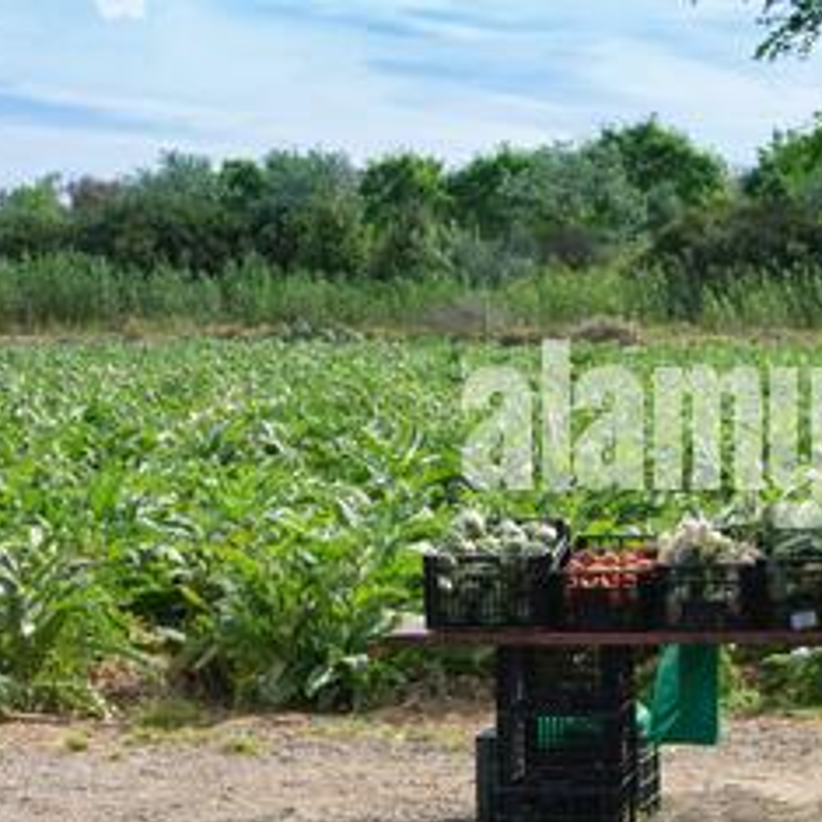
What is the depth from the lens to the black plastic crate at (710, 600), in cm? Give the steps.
Opposite edges: (663, 600), (769, 596)
Real size across the line of sight ~ 35.0 cm
Size in the image = sqrt((769 - 663)**2 + (600 - 596)**2) = 106 px
Focal length ~ 1980 px
Depth = focal length * real size / size in the image = 1980 * 35.0 / 106 = 653.8 cm
